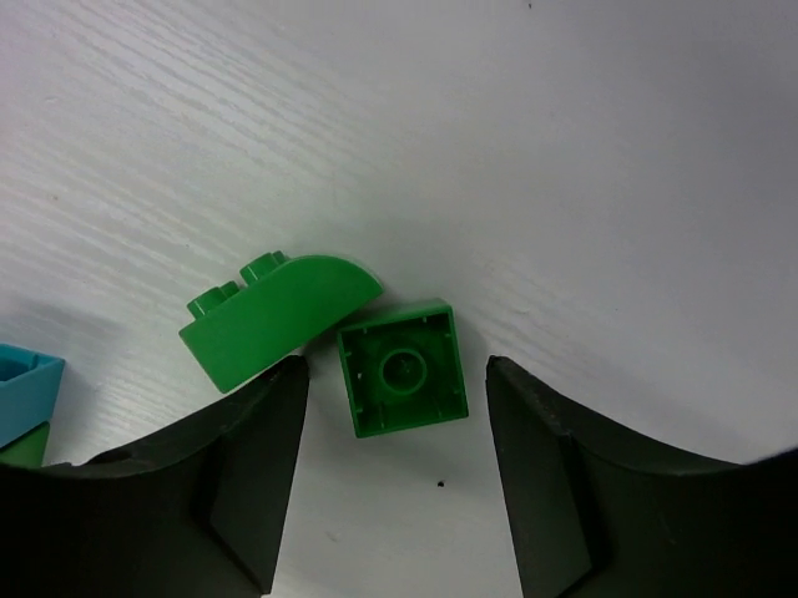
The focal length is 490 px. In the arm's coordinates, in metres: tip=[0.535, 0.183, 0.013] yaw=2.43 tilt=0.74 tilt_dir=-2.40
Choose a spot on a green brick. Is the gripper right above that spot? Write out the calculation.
Green brick: pixel (400, 355)
Going straight down, the gripper lands at: (394, 365)
Gap right in the picture ≈ 0.000 m
Gap up in the picture ≈ 0.006 m
Picture right, in the arm's axes = (cos(yaw), sin(yaw)) = (cos(2.43), sin(2.43)) = (-0.757, 0.653)
Picture up, in the arm's axes = (-sin(yaw), cos(yaw)) = (-0.653, -0.757)
Move = gap right * picture right + gap up * picture up = 0.000 * (-0.757, 0.653) + 0.006 * (-0.653, -0.757) = (-0.004, -0.005) m
Goal = tip + move = (0.535, 0.183) + (-0.004, -0.005) = (0.531, 0.178) m
Length of the move = sqrt((-0.004)^2 + (-0.005)^2) = 0.006 m
Lined up (within 0.02 m)? 0.006 < 0.02, so yes
